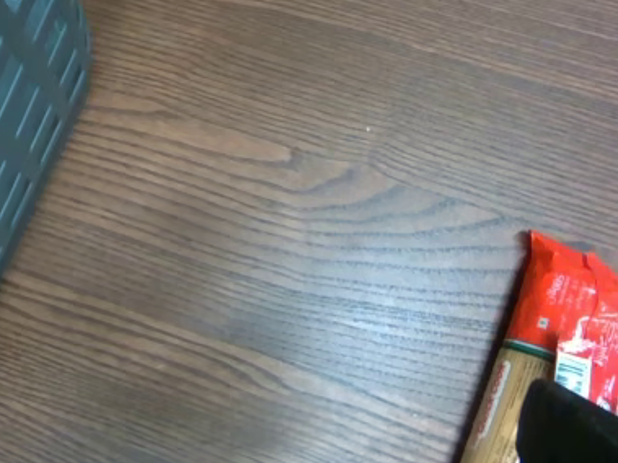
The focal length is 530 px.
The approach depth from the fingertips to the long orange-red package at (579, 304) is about 15.7 cm.
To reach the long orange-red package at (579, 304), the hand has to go right.
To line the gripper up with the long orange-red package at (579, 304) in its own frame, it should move 18.2 cm right and 8.7 cm down.
